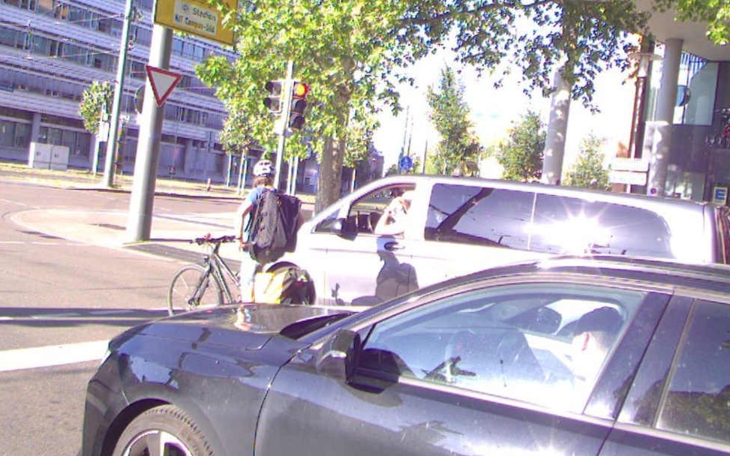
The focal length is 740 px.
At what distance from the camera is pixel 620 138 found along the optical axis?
3904 cm

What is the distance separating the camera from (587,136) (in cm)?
5298

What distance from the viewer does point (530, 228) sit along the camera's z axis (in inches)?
266

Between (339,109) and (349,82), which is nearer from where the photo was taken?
(339,109)

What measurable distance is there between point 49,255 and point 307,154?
19.2 ft

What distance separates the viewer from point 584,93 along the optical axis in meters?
19.8

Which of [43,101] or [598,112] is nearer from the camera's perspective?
[598,112]

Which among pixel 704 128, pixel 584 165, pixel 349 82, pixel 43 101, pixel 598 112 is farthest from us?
pixel 43 101

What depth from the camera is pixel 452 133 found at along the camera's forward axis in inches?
1476

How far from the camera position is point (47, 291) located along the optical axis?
867 cm

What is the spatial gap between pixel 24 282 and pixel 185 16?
24.1 feet

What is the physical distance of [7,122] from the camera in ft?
209

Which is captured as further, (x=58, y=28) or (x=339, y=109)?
(x=58, y=28)

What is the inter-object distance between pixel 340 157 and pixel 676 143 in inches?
1069

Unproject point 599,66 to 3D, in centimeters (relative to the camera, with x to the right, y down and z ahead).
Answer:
(713, -474, 2223)

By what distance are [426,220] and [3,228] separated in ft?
36.4

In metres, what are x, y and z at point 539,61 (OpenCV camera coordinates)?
(4.43, -4.09, 18.62)

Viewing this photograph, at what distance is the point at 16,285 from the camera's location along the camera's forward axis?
887 centimetres

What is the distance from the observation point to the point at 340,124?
17584 mm

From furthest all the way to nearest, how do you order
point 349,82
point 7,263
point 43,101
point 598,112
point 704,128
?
1. point 43,101
2. point 704,128
3. point 598,112
4. point 349,82
5. point 7,263

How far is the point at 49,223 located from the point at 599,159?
43.7 metres

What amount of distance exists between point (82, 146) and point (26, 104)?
7.56 meters

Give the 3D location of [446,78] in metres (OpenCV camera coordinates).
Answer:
(4.20, -7.47, 37.91)
